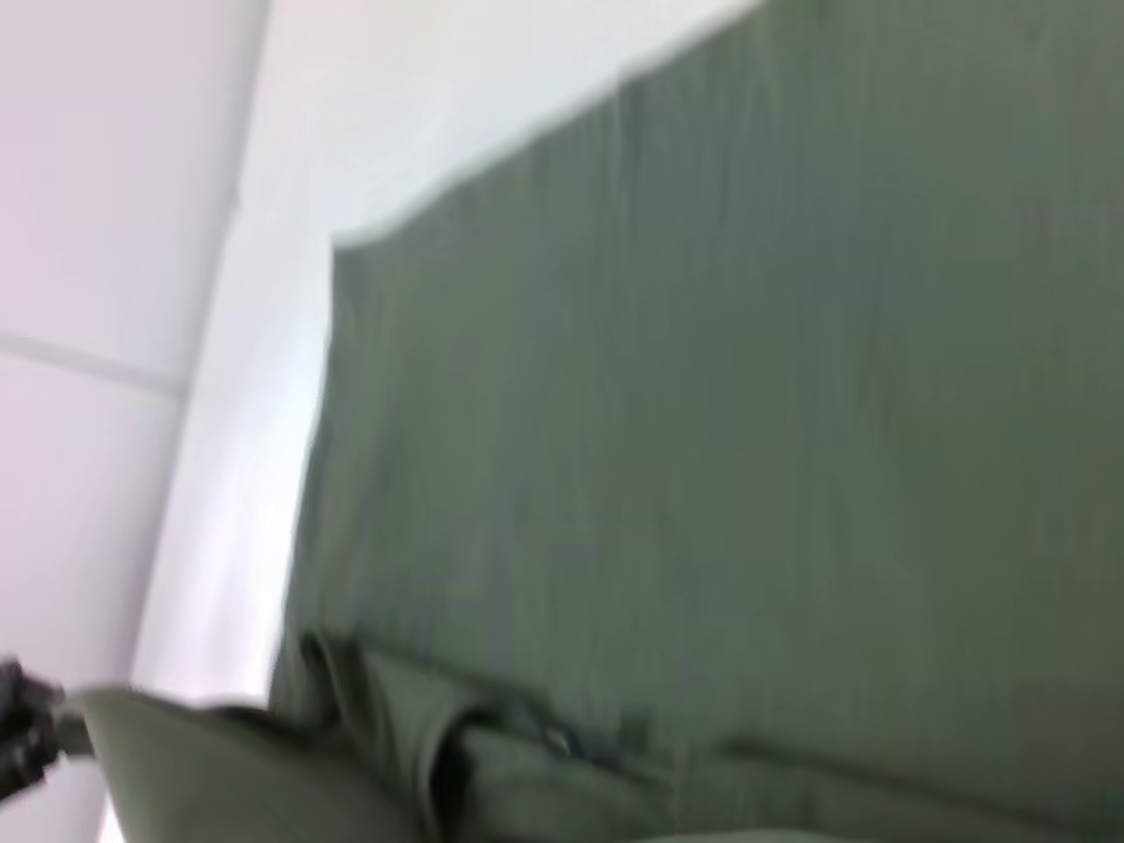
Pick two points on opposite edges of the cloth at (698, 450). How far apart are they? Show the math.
Actual size: about 26.4 cm
Opposite edges: (698, 48), (698, 756)
Size in pixels = 756 - 48 = 708 px
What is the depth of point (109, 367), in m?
0.874
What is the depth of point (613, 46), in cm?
46.8
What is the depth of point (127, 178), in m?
0.887
